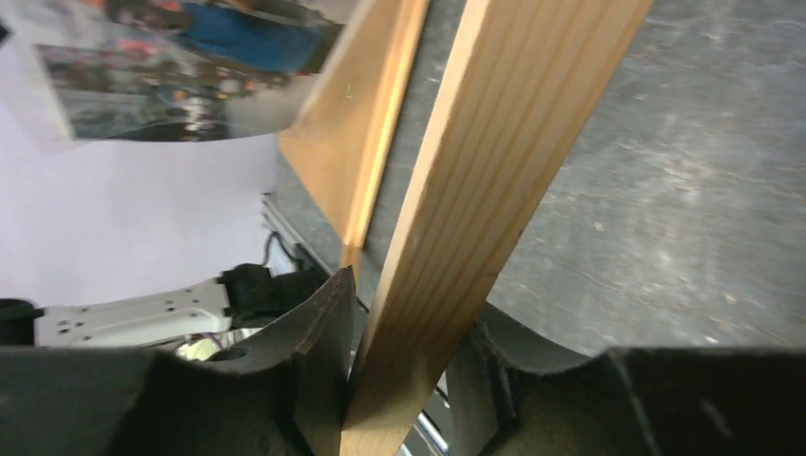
1. Robot, how far are your fingertips from the brown backing board at (538, 47)? Reply in plain English.
About 10.1 centimetres.
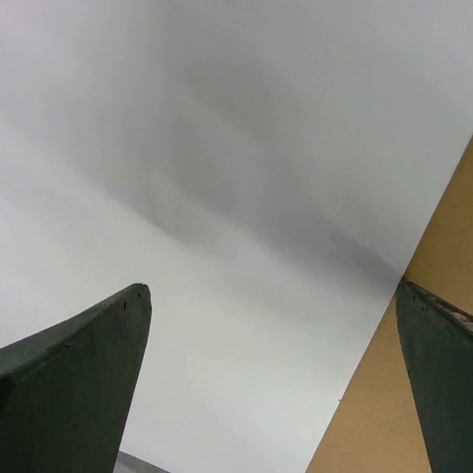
2. Robot, how far are your fingertips from the white paper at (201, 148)? Reply in plain English.
About 5.5 centimetres.
